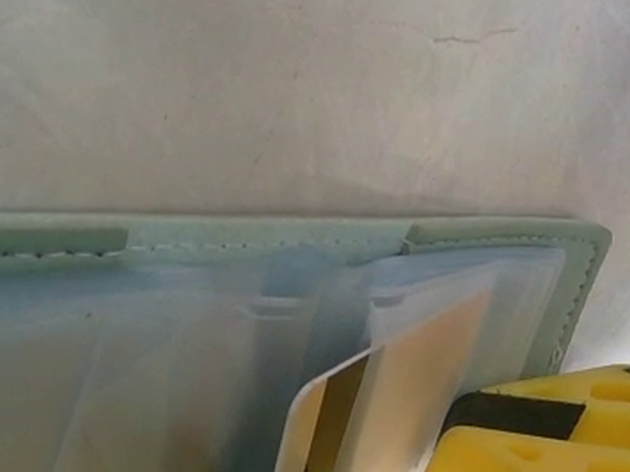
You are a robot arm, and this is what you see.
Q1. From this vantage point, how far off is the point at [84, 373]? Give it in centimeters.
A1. 7.4 centimetres

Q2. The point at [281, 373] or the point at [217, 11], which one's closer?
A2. the point at [217, 11]

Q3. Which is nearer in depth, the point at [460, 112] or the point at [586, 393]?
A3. the point at [460, 112]

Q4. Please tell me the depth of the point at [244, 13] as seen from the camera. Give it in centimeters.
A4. 7.1 centimetres

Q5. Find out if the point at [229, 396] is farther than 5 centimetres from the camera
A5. yes

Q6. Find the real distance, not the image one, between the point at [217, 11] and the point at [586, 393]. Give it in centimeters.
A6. 9.5 centimetres

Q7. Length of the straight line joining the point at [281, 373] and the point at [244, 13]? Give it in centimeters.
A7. 4.6 centimetres

